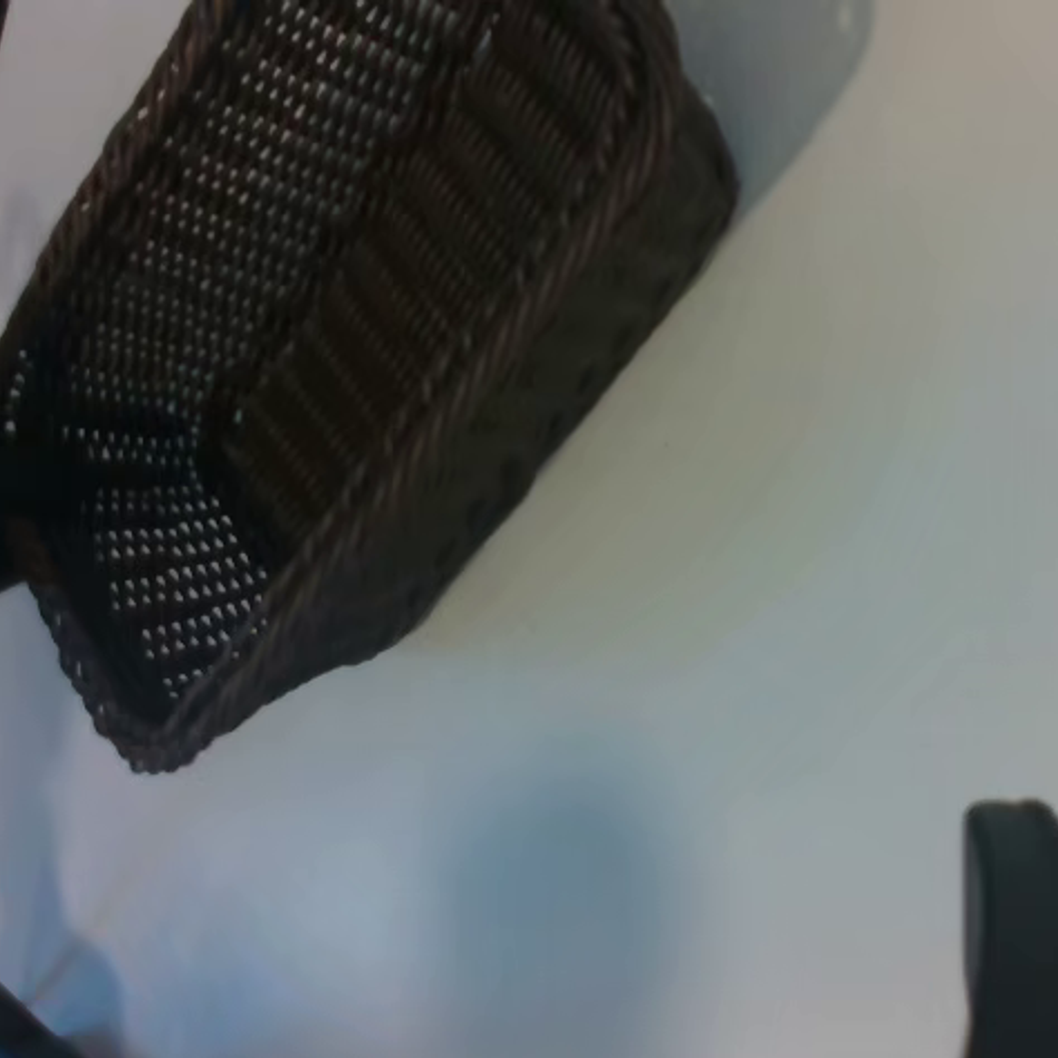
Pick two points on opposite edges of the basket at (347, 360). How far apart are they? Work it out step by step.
Real span: about 19.5 cm
Edges: (104, 154), (529, 488)
Span in the image = sqrt((529 - 104)^2 + (488 - 154)^2) = 541 px
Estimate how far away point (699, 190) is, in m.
0.36
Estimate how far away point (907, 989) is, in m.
0.33
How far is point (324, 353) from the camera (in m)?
0.48
